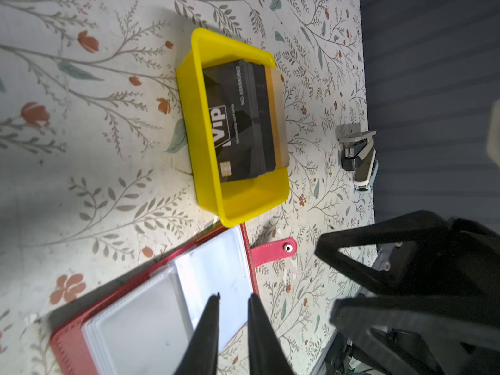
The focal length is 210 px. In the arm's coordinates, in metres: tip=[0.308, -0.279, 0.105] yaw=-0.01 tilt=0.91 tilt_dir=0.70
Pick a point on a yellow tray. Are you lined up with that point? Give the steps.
Yellow tray: at (192, 126)
Going straight down, the gripper lands at: (151, 266)
Error right in the image ~ 0.021 m
Error up in the image ~ 0.097 m
Image right, in the arm's axes = (cos(yaw), sin(yaw)) = (cos(-0.01), sin(-0.01)) = (1.000, -0.010)
Image up, in the arm's axes = (-sin(yaw), cos(yaw)) = (0.010, 1.000)
Move = error right * image right + error up * image up = 0.021 * (1.000, -0.010) + 0.097 * (0.010, 1.000) = (0.022, 0.097) m
Target = tip + move = (0.308, -0.279) + (0.022, 0.097) = (0.330, -0.182) m
Distance to move = sqrt(0.022**2 + 0.097**2) = 0.099 m
Lined up (within 0.02 m)? 0.099 >= 0.02, so no
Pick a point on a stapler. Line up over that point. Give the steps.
Stapler: at (360, 160)
Going straight down, the gripper lands at: (151, 266)
Error right in the image ~ 0.397 m
Error up in the image ~ 0.120 m
Image right, in the arm's axes = (cos(yaw), sin(yaw)) = (cos(-0.01), sin(-0.01)) = (1.000, -0.010)
Image up, in the arm's axes = (-sin(yaw), cos(yaw)) = (0.010, 1.000)
Move = error right * image right + error up * image up = 0.397 * (1.000, -0.010) + 0.120 * (0.010, 1.000) = (0.398, 0.116) m
Target = tip + move = (0.308, -0.279) + (0.398, 0.116) = (0.706, -0.163) m
Distance to move = sqrt(0.398**2 + 0.116**2) = 0.415 m
Already lined up (within 0.02 m)? 0.415 >= 0.02, so no
